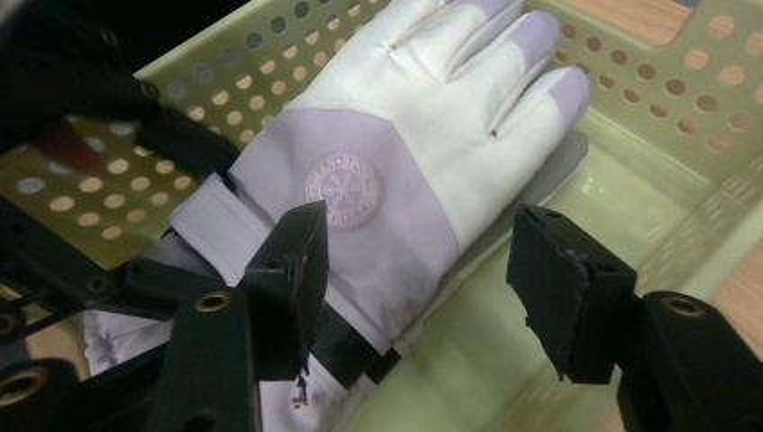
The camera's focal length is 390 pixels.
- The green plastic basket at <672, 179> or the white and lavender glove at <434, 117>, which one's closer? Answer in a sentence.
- Of the green plastic basket at <672, 179> and the white and lavender glove at <434, 117>, the one nearer the lens is the white and lavender glove.
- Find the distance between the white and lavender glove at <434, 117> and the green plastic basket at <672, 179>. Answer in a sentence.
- From the white and lavender glove at <434, 117> to the green plastic basket at <672, 179> it is 5.6 inches.
